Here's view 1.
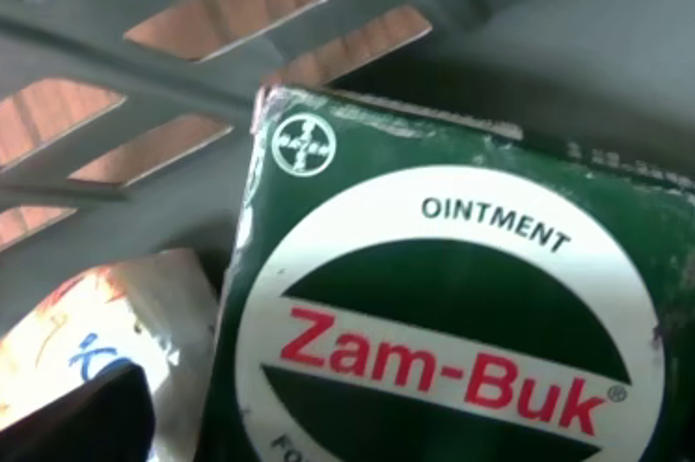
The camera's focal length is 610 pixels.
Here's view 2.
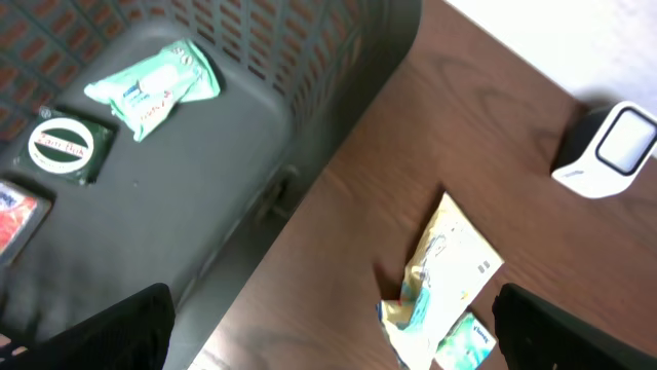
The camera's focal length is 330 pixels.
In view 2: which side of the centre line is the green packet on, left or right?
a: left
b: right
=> a
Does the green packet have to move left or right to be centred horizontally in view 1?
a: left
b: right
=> a
